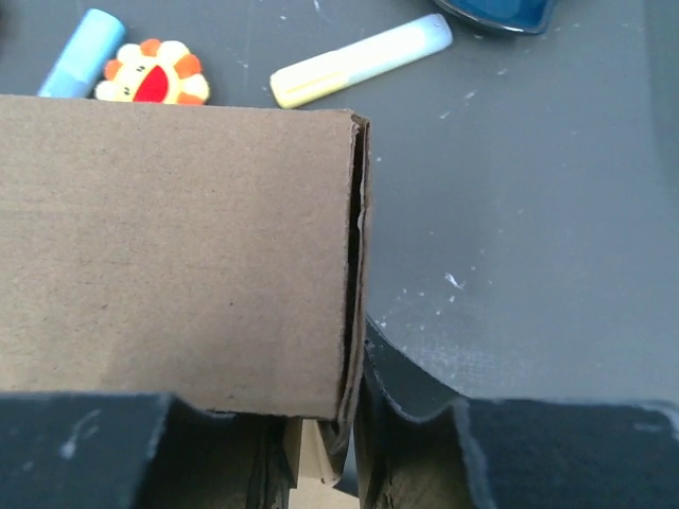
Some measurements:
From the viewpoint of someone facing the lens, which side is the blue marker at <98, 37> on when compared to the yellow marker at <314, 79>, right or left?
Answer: right
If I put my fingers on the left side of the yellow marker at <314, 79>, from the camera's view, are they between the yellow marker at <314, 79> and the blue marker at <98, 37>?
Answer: yes
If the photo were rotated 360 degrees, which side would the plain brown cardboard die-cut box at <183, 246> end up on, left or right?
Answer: left
